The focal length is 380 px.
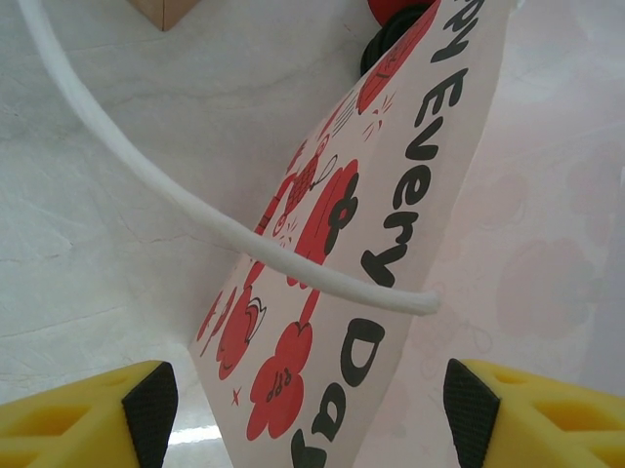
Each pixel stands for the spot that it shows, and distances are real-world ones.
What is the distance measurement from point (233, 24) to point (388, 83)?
0.793ft

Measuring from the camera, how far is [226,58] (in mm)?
335

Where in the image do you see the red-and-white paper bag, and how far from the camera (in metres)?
[390, 224], 0.104 metres

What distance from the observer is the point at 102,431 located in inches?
2.44

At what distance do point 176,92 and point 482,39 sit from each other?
0.27m

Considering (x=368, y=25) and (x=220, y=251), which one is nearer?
(x=220, y=251)

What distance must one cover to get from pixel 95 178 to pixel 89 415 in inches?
10.56

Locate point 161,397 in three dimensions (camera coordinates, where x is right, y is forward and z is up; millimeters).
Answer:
(-32, 85, -36)

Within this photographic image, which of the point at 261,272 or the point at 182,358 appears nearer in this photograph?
the point at 261,272

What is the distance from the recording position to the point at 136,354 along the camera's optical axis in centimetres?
29.1

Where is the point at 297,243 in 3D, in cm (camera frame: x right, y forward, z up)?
(-0.4, 17.4, -0.4)

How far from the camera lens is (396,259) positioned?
0.09 m

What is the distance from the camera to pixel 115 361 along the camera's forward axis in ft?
0.94

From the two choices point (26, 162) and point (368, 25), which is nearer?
point (26, 162)

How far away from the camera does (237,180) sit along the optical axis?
330mm

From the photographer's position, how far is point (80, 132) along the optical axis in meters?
0.29

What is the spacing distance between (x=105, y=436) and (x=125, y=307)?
252 mm

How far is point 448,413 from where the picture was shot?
0.09 meters
